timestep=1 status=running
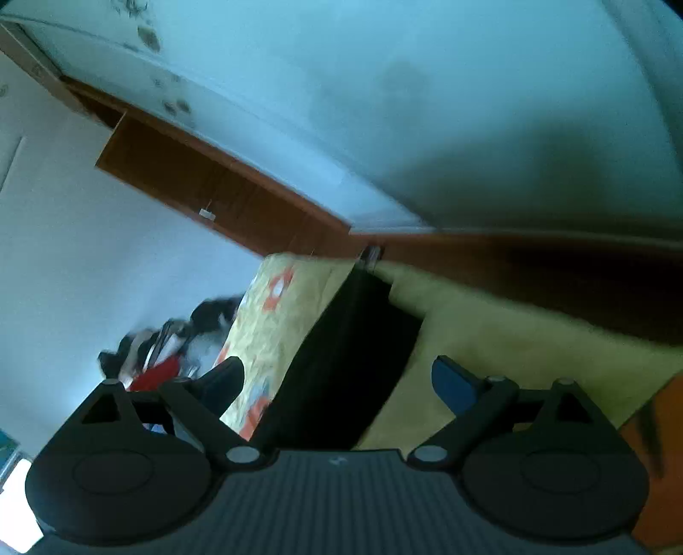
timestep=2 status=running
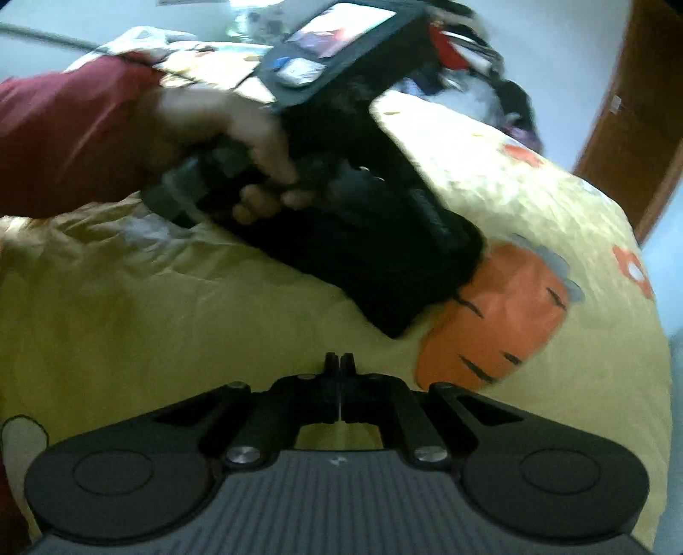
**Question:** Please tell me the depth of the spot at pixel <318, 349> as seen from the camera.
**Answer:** 0.16m

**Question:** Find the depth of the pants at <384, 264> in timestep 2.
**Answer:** 0.20m

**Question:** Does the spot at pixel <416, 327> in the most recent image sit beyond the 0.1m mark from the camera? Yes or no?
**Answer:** yes

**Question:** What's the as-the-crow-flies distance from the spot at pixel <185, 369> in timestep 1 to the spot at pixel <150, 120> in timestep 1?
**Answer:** 1.63m

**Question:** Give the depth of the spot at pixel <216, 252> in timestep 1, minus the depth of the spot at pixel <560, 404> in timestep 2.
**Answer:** 2.24m

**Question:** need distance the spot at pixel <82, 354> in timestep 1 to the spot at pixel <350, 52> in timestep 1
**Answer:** 3.00m

